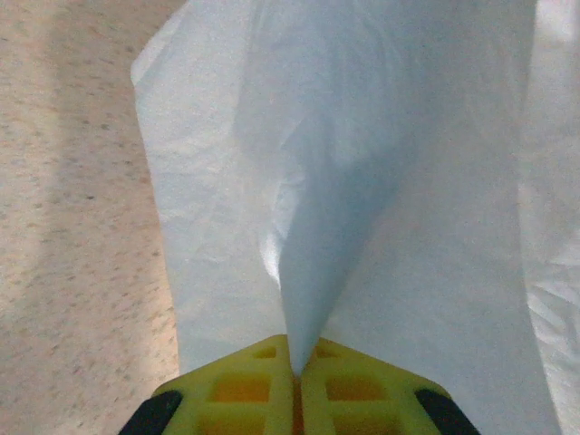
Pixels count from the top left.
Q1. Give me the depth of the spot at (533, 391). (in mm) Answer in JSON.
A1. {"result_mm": 151}

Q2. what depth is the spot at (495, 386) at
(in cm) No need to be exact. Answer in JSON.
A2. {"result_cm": 15}

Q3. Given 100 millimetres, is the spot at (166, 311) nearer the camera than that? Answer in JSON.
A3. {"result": false}

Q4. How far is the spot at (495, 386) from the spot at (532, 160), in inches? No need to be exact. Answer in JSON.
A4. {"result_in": 4}

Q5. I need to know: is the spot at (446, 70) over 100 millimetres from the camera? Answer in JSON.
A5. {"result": true}

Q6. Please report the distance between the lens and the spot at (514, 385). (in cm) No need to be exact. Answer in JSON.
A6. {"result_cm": 15}

